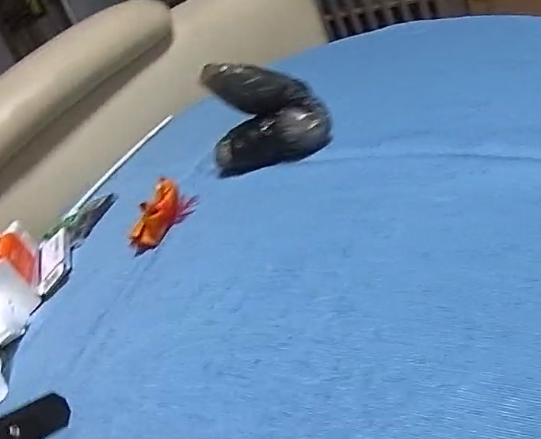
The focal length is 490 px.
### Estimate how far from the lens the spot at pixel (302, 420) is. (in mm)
208 mm

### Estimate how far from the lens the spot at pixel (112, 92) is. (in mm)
801 mm

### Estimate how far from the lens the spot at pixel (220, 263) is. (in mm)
354 mm

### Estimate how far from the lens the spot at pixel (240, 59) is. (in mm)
950 mm

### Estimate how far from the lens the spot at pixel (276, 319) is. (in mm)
274 mm

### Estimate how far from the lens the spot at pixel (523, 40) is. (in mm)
497 mm

